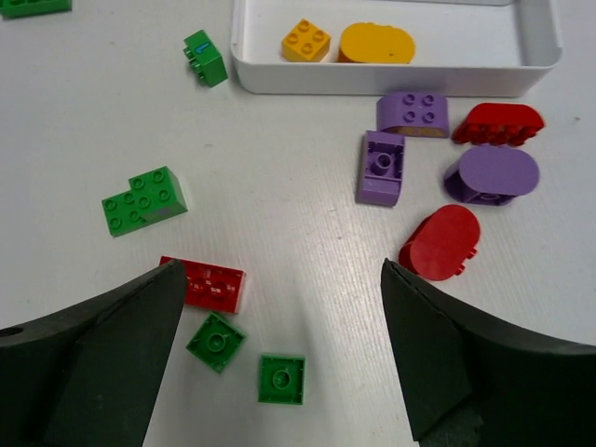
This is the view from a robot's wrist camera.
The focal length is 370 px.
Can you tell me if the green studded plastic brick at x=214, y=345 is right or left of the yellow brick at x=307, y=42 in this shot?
Left.
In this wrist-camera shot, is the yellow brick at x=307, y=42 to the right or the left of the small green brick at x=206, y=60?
Right.
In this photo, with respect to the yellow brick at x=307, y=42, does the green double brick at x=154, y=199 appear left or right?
Left.
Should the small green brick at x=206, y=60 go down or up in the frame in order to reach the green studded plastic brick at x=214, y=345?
Down.
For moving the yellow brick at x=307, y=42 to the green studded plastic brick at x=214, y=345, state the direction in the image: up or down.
Down.
